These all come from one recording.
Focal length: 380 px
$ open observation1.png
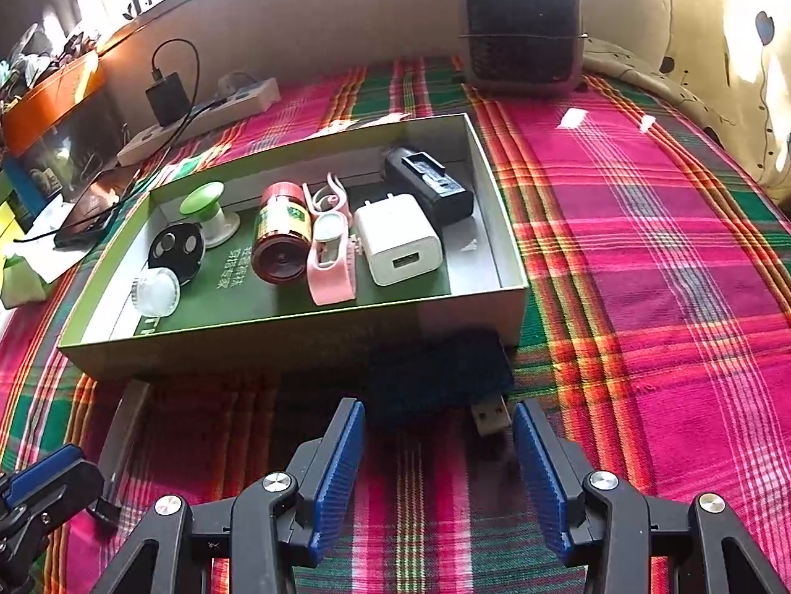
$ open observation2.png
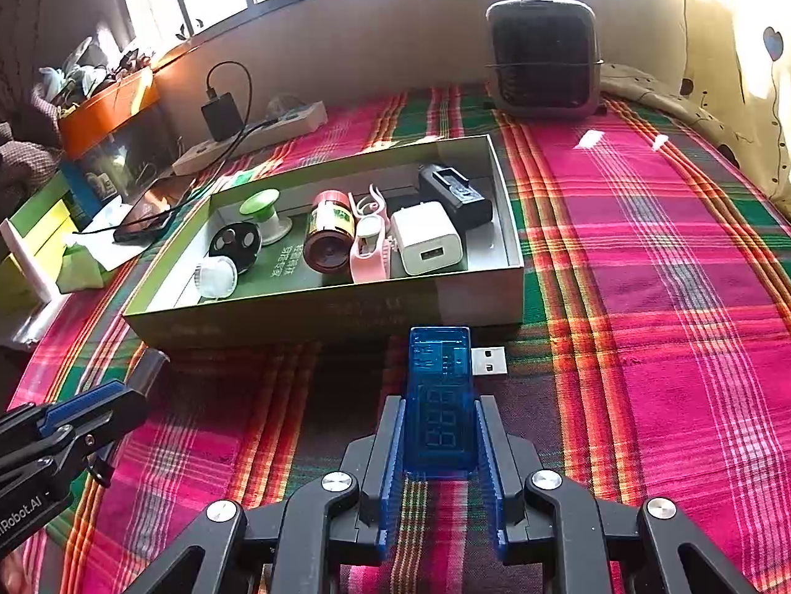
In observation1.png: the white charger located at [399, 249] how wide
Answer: Best guess: 3.3 centimeters.
